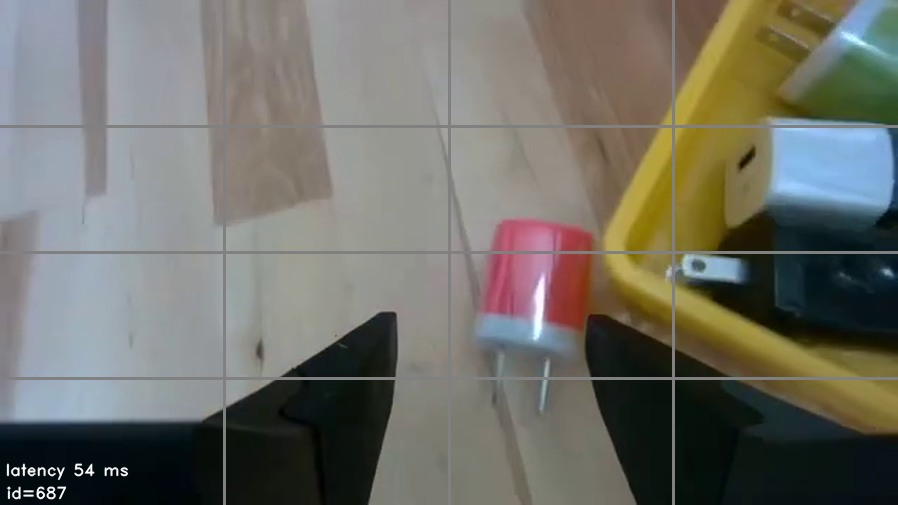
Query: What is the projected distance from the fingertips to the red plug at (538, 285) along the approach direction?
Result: 1.8 centimetres
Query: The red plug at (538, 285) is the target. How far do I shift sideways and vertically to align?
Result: right by 1.3 centimetres; up by 0.5 centimetres
